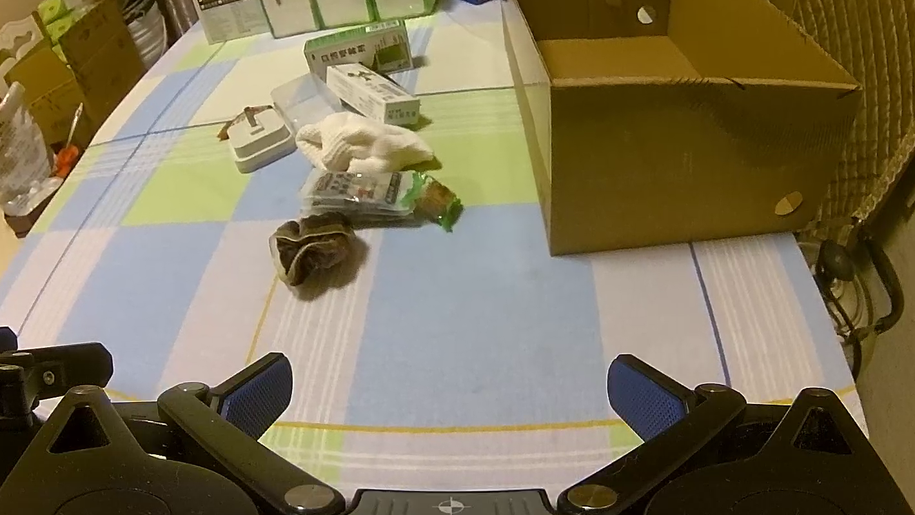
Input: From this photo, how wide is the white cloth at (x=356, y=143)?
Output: 4.5 centimeters.
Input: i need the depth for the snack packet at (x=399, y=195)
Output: 36.0 centimeters.
